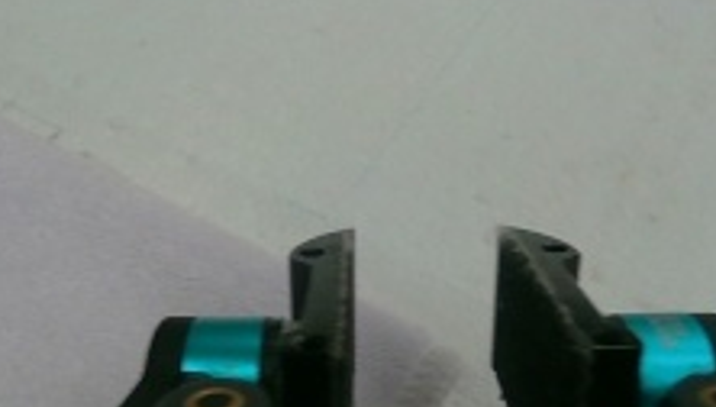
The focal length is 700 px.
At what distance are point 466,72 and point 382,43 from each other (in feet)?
0.084

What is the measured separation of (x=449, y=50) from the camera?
0.650ft

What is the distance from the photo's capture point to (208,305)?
0.148 metres

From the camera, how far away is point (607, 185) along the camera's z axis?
16.7cm

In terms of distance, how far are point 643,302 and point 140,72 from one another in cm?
14.1

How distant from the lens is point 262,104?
18.6 centimetres

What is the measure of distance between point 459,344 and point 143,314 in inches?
2.62

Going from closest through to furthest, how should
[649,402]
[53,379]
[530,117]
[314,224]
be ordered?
[649,402] < [53,379] < [314,224] < [530,117]

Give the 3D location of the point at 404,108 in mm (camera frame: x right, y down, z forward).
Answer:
(12, -24, 184)

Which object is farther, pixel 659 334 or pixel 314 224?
pixel 314 224

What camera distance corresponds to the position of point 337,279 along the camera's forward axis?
3.42 inches

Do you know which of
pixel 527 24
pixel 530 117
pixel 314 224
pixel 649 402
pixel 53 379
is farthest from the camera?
pixel 527 24

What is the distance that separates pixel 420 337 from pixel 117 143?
3.62 inches

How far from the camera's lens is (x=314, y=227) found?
0.526ft

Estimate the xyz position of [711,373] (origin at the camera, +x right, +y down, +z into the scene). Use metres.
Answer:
(0.038, 0.018, 0.074)

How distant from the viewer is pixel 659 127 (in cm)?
17.8

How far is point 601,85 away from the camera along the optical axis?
0.188m

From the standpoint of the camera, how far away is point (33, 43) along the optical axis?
20.4 cm

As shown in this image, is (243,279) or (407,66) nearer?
(243,279)

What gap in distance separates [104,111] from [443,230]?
9.5 cm

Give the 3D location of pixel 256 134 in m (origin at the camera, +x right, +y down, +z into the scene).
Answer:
(-0.026, -0.017, 0.179)
